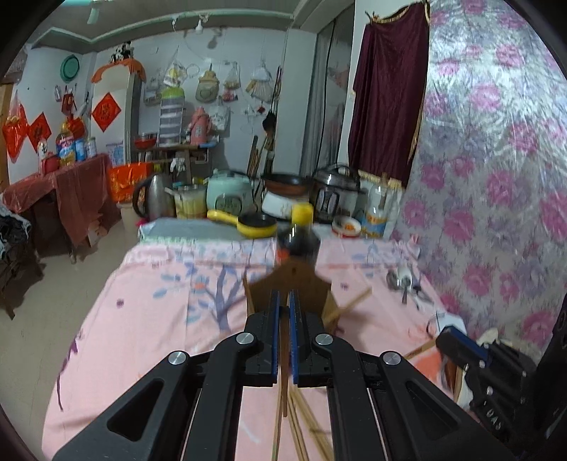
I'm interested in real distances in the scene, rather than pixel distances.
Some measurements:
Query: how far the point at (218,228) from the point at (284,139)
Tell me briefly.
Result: Estimated: 168 cm.
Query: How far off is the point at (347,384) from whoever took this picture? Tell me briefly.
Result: Looks like 6 cm.
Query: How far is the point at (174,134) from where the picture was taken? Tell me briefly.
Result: Somewhere near 172 cm.
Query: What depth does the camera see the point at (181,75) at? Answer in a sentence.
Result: It's about 166 cm away.
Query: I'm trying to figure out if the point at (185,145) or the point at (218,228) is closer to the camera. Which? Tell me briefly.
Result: The point at (218,228), I think.
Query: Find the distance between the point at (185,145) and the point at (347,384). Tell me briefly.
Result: Roughly 217 cm in a straight line.
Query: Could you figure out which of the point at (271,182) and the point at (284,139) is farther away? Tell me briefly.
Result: The point at (284,139).
